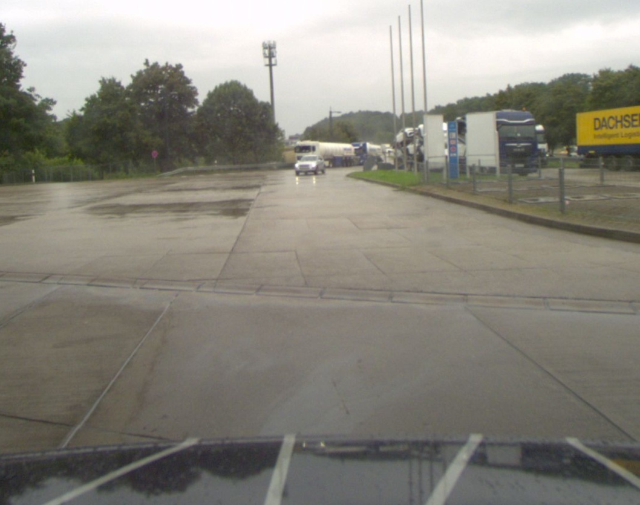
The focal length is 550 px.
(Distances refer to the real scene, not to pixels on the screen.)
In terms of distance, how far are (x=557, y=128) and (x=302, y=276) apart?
65574 mm

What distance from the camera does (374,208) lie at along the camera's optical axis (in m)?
16.4

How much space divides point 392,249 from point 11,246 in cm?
749

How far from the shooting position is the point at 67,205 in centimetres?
2056

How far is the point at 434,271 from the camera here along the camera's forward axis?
25.4ft

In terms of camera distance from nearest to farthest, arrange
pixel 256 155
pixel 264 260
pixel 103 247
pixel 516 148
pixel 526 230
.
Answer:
pixel 264 260, pixel 103 247, pixel 526 230, pixel 516 148, pixel 256 155

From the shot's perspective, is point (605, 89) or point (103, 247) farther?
point (605, 89)

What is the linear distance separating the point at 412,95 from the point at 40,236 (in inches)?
927

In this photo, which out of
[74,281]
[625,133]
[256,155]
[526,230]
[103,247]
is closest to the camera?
[74,281]

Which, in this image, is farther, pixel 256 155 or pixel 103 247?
pixel 256 155

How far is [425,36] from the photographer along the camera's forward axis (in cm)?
2785

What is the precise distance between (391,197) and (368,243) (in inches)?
388

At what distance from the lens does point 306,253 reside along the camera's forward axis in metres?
9.28

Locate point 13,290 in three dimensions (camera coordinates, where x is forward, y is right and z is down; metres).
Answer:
(7.25, -4.07, 0.50)

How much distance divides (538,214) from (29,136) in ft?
134

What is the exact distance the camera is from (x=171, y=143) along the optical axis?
5749 centimetres

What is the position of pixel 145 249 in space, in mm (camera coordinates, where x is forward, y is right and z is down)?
(9917, -3184, -60)

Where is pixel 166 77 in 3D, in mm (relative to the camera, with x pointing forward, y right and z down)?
(55062, -16396, -18312)

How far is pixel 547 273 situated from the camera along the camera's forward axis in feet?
25.0

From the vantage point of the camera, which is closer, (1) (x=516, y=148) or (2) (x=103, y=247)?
(2) (x=103, y=247)

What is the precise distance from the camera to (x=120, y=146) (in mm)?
53499

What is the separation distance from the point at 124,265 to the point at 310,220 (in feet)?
19.7

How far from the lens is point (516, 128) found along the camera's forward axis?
1180 inches
